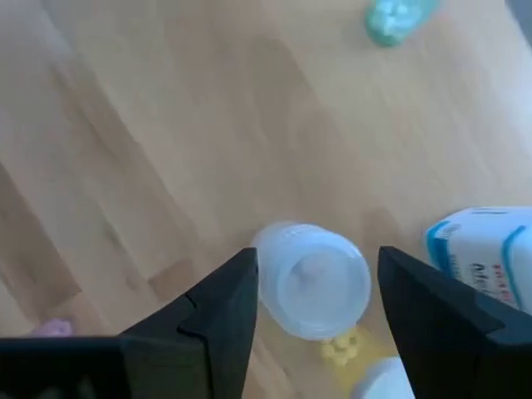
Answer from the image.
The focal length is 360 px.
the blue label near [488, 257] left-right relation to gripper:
Right.
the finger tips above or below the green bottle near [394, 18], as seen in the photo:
Below.
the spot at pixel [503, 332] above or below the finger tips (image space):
Below.
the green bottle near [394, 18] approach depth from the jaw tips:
9 centimeters.
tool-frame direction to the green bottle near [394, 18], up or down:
Up.
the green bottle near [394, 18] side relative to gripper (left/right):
Right.
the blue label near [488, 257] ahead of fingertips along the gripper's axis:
2 centimeters.
